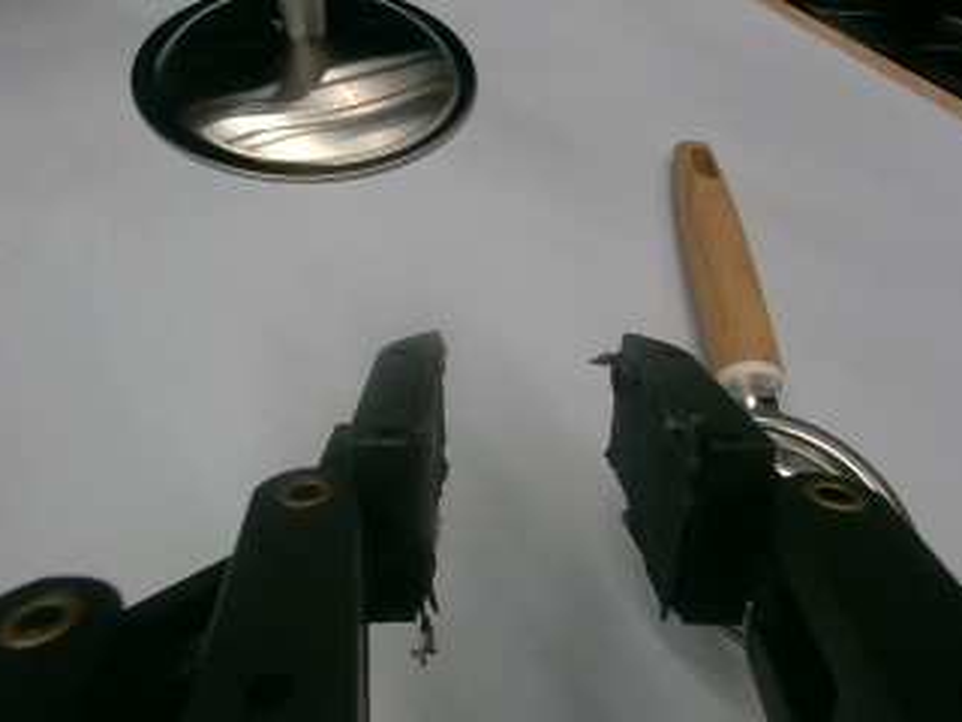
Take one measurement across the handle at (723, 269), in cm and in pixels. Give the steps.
Physical size ~ 2.2 cm
Opposite edges: (690, 279), (754, 261)
Apparent size = sqrt((754 - 690)**2 + (279 - 261)**2) = 66 px
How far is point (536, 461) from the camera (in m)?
0.19
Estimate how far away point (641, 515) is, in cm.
9.0
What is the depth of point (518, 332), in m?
0.22
